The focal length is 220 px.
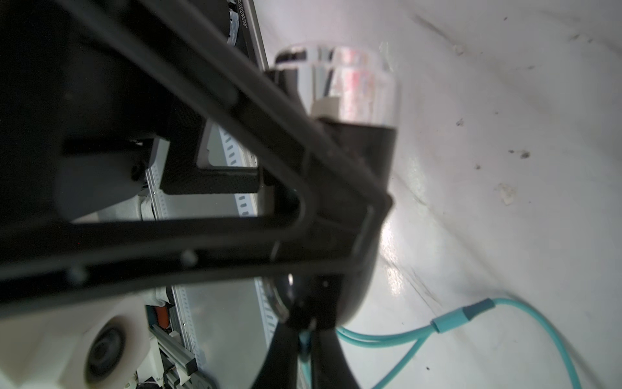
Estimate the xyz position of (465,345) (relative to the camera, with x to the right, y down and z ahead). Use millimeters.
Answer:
(125, 115, 169)

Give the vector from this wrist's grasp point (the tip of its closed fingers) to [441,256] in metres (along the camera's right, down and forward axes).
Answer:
(0.107, 0.000, 0.074)

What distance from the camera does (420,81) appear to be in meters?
0.16

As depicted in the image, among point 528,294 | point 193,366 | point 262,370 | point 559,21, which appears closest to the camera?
point 262,370

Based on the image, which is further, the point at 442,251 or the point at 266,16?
the point at 266,16

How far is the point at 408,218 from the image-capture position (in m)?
0.18

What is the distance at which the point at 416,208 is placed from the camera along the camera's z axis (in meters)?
0.18

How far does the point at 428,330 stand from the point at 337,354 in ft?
0.53

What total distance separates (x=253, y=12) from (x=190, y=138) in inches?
9.41

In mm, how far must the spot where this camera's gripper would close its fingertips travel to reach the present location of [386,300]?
144

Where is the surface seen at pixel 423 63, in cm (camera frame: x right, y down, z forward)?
(8.7, -8.3, 15.7)

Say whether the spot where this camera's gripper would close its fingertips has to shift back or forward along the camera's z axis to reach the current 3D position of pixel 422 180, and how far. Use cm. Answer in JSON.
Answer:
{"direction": "forward", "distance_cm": 7.5}

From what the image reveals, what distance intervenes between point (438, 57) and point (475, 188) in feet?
0.29

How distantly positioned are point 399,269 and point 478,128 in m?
0.12

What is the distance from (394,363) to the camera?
0.21m

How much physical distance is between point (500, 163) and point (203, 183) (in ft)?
0.58

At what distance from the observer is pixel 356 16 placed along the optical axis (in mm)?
179

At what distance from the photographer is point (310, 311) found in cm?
6.3

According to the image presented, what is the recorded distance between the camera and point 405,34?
0.528ft

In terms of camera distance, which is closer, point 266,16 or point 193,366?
point 266,16

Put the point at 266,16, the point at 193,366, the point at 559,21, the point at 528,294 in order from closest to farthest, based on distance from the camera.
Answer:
the point at 559,21, the point at 528,294, the point at 266,16, the point at 193,366

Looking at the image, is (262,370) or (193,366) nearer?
(262,370)

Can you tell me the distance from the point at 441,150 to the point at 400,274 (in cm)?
10.4

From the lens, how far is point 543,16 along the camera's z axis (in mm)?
119

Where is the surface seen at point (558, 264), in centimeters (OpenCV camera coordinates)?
(15.3, 4.4, 13.0)

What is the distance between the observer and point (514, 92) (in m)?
0.13

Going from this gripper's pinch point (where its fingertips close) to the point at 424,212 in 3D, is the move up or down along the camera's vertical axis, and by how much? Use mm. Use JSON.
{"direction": "up", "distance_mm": 31}
